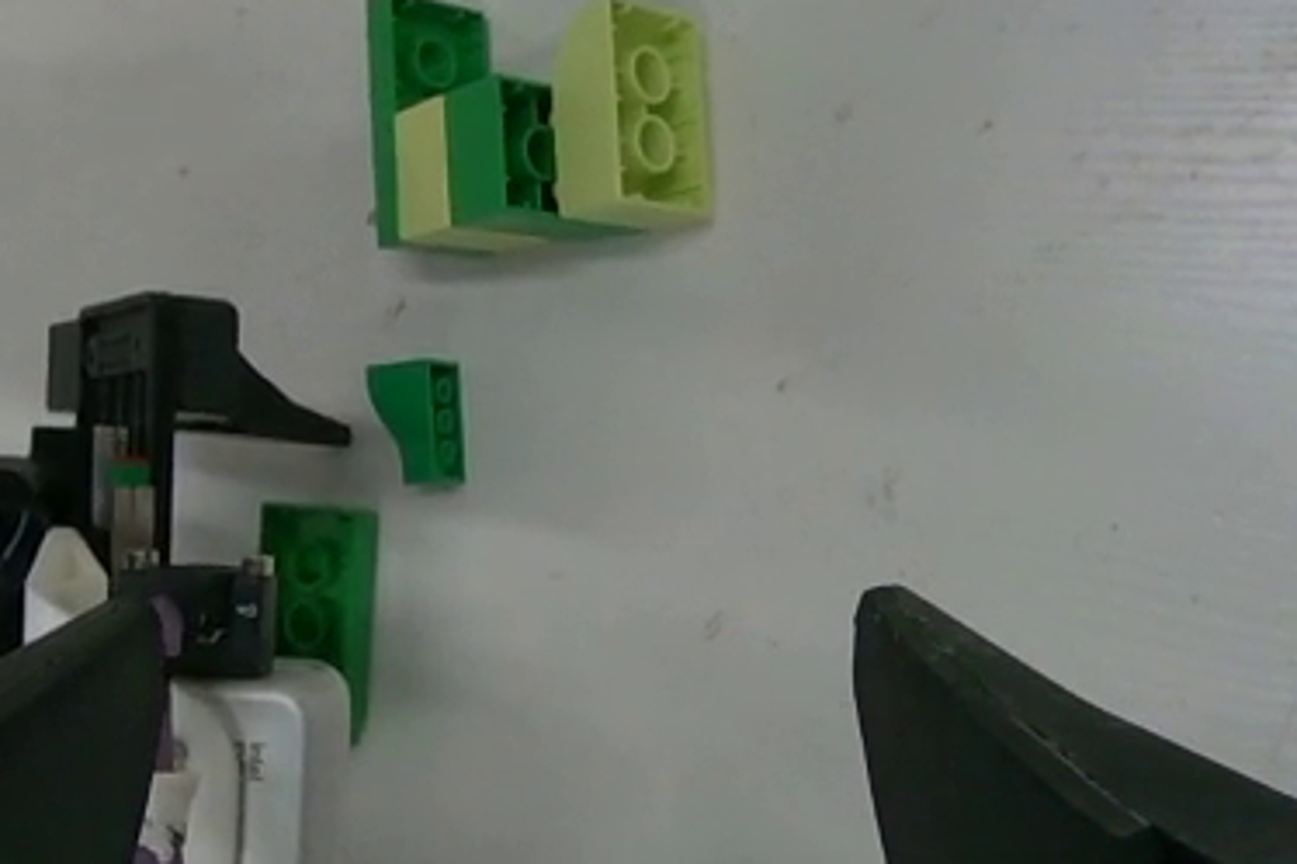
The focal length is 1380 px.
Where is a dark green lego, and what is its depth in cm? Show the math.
Location: (421, 390)
Edges: (412, 363), (422, 484)
Size in the image = √((422 - 412)² + (484 - 363)²) = 121 px
Actual size ≈ 3.1 cm
Depth = focal length × actual size / size in the image = 1380 × 3.1 / 121 = 35.4 cm
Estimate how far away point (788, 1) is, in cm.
32.0
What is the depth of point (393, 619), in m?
0.367
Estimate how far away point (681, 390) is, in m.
0.331
